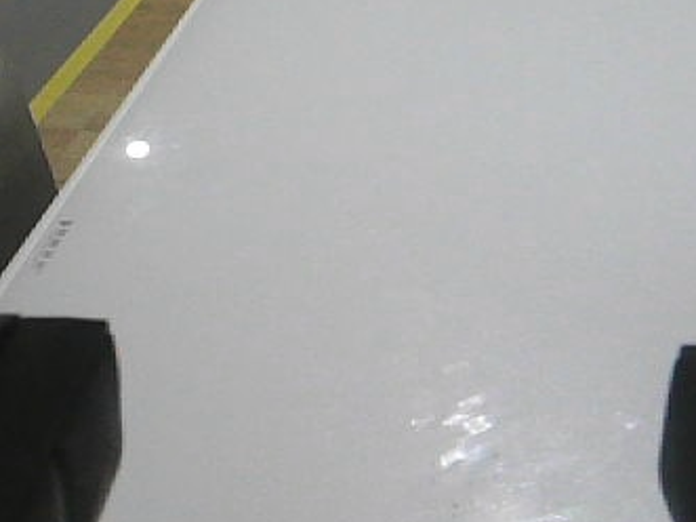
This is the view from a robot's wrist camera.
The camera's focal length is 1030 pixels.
the depth at the point at (533, 257)? (Unit: cm) Format: JSON
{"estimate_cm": 53.3}
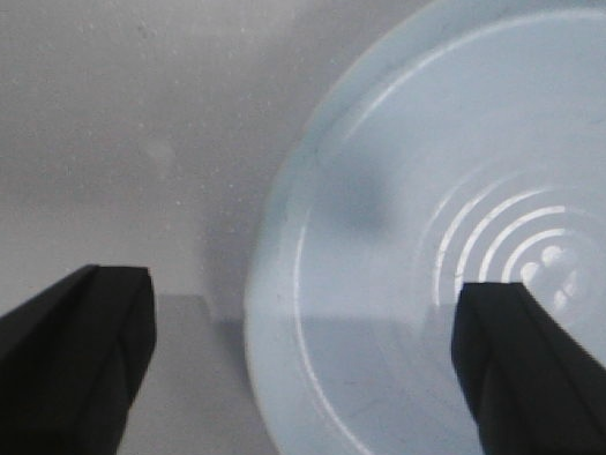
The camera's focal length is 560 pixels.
the depth at the point at (223, 390)? (Unit: cm) Format: JSON
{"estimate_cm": 17.6}
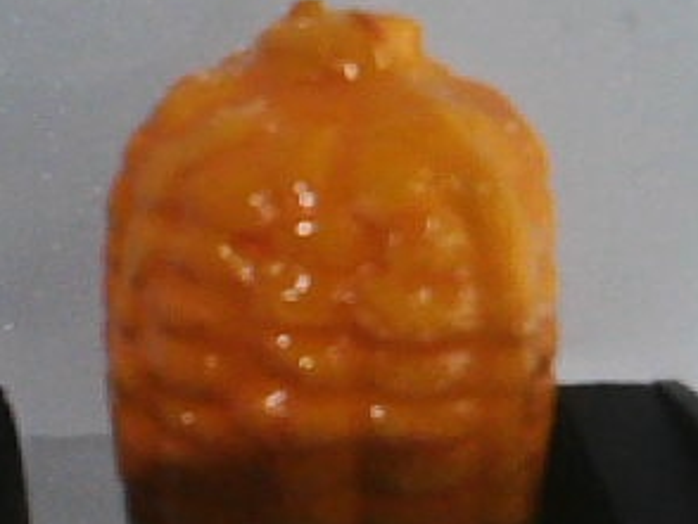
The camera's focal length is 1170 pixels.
the depth at the point at (400, 266)? (Unit: cm) Format: JSON
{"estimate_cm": 9.3}
